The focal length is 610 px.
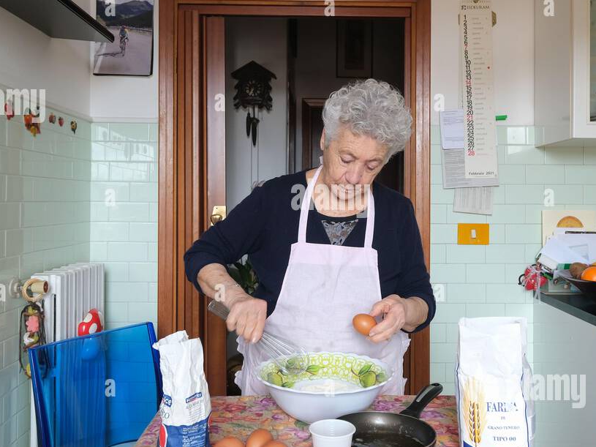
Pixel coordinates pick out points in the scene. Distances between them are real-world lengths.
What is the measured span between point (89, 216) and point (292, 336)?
1395 millimetres

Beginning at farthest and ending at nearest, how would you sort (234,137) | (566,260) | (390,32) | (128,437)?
(390,32) > (234,137) > (566,260) > (128,437)

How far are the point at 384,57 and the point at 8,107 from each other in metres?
3.57

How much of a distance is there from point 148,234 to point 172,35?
0.92 metres

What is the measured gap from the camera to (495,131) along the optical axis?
2810 millimetres

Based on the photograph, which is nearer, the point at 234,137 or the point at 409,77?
the point at 409,77

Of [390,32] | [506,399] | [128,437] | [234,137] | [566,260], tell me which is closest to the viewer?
[506,399]

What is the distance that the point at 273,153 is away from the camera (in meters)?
4.58

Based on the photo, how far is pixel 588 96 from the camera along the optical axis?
8.00 ft

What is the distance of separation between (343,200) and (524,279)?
1249mm

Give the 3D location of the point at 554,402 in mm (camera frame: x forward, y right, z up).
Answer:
(2528, 1100, -764)

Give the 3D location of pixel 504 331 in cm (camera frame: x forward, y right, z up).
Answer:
(109, 38, -20)

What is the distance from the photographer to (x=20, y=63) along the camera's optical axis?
2.18 metres

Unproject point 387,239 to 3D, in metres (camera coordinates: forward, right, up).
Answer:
(1.99, 0.30, -0.05)

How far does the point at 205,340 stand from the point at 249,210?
1256 mm

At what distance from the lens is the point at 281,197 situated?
203 cm

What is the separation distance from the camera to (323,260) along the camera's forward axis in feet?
6.37

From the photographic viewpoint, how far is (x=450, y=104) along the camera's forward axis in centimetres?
283

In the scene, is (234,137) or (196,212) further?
(234,137)

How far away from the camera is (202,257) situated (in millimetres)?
1841

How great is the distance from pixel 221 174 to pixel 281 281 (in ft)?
4.02

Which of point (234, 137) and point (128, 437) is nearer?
point (128, 437)

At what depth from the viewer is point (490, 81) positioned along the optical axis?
280cm
